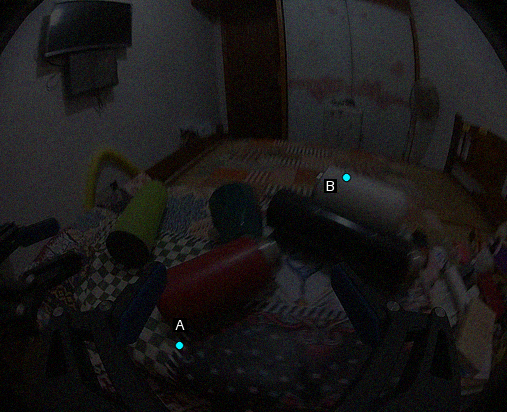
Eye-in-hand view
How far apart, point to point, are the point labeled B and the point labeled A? I'd say 29.1 centimetres.
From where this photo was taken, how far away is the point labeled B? Estimated at 25.0 centimetres.
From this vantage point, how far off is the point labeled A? Around 14.9 centimetres.
